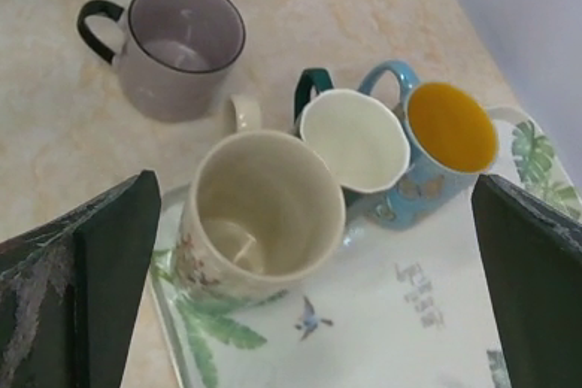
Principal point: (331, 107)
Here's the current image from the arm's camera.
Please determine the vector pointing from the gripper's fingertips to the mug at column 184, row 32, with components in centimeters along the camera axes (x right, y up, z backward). [-12.1, 8.4, -34.7]
